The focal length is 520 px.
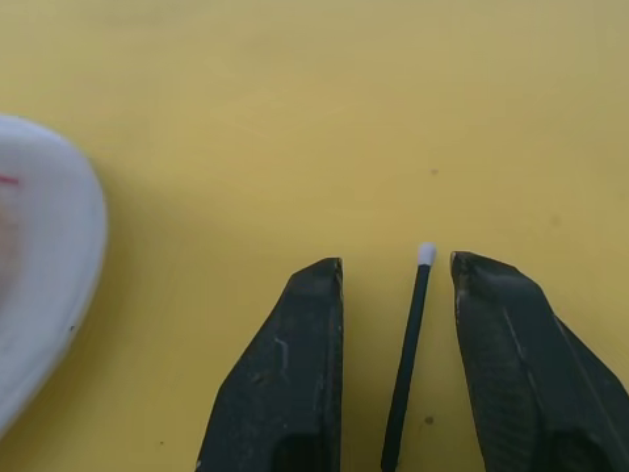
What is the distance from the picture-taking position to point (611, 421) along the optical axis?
0.193 feet

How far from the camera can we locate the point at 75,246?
0.108 meters

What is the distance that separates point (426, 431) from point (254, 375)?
3.7 centimetres

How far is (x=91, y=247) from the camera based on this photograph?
10.9 cm

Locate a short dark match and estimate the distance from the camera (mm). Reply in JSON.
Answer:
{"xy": [405, 366], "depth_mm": 97}

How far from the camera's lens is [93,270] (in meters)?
0.107

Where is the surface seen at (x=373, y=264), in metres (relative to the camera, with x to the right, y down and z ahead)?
(0.013, 0.006, 0.115)

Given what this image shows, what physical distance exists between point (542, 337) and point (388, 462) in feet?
0.115

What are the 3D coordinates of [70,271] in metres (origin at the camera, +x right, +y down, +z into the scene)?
(-0.047, 0.007, 0.103)

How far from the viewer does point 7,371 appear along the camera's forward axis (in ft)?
0.298

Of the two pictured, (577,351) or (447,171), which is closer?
(577,351)

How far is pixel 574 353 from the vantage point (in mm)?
66

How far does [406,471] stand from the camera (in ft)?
0.274

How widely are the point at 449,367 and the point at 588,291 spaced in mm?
37

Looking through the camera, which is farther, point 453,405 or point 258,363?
point 453,405

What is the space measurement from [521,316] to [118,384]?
3.03 inches

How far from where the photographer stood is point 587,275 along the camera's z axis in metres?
0.109

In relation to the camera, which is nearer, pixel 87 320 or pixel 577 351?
pixel 577 351
